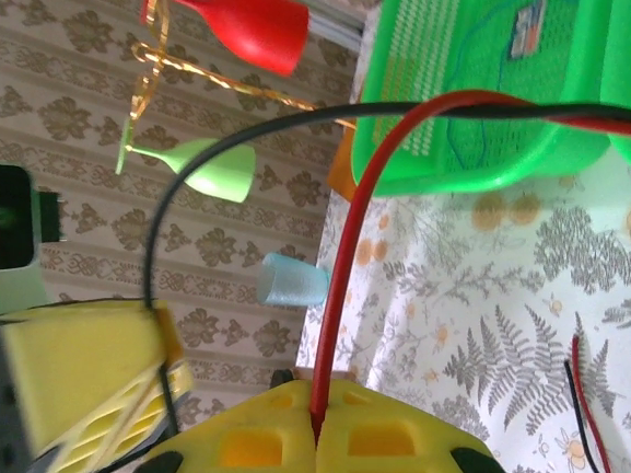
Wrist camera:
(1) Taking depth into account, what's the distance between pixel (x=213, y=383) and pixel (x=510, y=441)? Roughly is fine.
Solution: 0.53 m
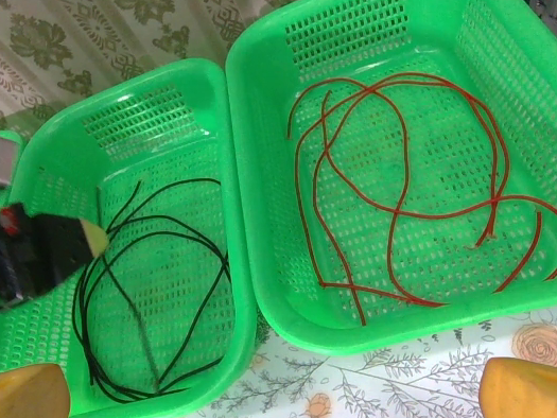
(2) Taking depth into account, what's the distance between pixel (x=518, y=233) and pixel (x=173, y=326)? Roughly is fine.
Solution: 0.33 m
